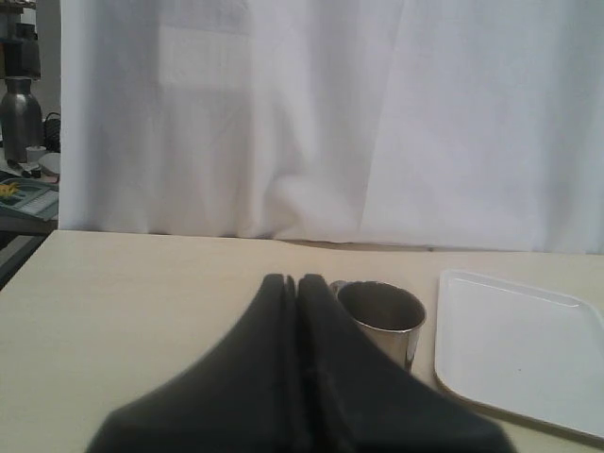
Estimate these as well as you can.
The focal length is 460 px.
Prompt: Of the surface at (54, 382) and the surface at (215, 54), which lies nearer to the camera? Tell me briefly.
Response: I'd say the surface at (54, 382).

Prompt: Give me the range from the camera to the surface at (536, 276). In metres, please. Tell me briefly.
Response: Estimated at 0.684 metres.

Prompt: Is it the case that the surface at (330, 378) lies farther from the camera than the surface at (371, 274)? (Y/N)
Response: N

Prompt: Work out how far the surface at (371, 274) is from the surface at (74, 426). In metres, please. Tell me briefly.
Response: I get 0.396 metres.

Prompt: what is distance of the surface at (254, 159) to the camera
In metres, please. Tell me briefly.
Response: Depth: 0.651 metres.

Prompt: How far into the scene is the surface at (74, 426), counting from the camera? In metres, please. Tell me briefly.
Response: Looks like 0.365 metres.

